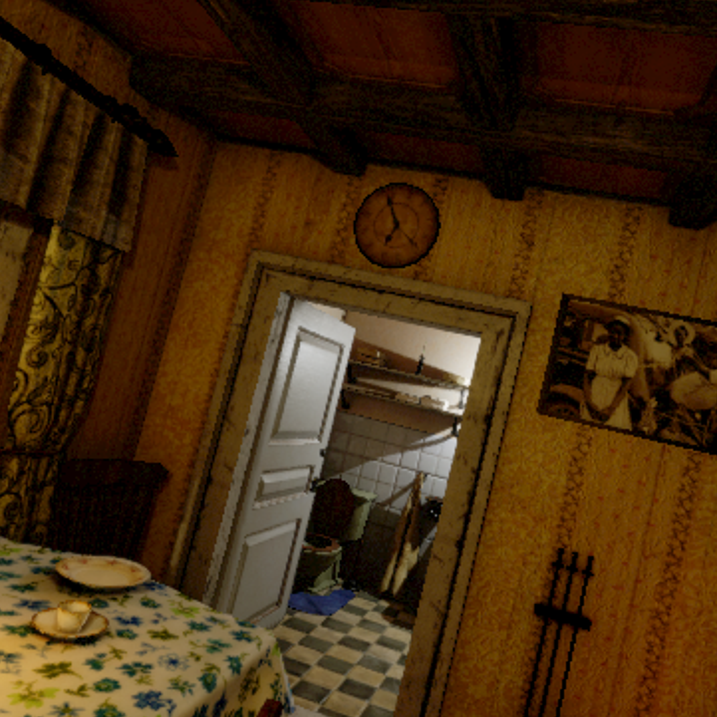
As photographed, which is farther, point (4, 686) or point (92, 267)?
point (92, 267)

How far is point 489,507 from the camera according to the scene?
3.00m

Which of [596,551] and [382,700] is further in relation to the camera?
[382,700]

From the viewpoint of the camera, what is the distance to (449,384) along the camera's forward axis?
544 centimetres

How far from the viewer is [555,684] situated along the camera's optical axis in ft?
9.27

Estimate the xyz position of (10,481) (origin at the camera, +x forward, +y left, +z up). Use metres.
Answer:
(2.65, 1.35, -0.48)

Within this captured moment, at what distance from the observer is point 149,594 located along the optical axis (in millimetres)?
2227

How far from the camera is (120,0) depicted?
2485 mm

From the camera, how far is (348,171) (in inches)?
133

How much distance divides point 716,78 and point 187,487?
3007mm

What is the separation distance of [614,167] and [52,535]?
3.10 metres

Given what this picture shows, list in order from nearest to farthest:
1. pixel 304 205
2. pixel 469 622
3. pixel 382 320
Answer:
1. pixel 469 622
2. pixel 304 205
3. pixel 382 320

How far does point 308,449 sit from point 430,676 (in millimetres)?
1686

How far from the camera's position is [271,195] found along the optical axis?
3.54m

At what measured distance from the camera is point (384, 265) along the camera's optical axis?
10.8 ft

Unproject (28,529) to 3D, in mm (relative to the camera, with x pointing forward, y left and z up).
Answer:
(2795, 1356, -711)

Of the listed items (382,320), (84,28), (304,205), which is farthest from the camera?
(382,320)

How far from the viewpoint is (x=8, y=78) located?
7.16 ft

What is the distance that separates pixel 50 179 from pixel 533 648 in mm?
2798

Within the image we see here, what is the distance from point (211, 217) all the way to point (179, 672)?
2512 mm

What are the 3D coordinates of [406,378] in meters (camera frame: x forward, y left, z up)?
(5.92, -0.47, -0.18)

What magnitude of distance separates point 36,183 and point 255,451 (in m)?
1.70

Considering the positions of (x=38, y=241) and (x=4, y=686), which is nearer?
(x=4, y=686)
